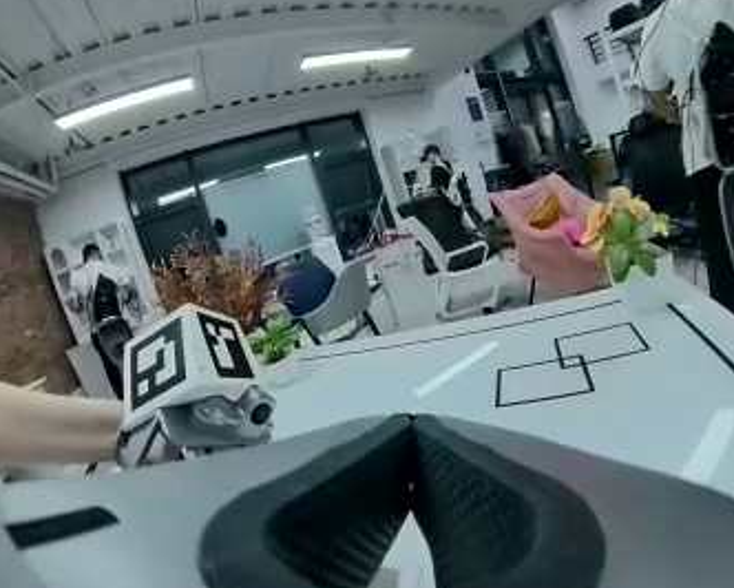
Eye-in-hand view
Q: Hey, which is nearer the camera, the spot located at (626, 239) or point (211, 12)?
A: The spot located at (626, 239) is closest.
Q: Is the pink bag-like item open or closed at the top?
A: The pink bag-like item is open at the top.
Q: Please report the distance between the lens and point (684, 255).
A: 1.95 m.
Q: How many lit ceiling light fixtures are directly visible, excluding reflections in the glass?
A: There are two lit ceiling light fixtures.
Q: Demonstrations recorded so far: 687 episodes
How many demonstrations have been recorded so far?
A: 687 episodes
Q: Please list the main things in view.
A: Table, plants, chairs, pink bag, people, marker-covered device, gripper
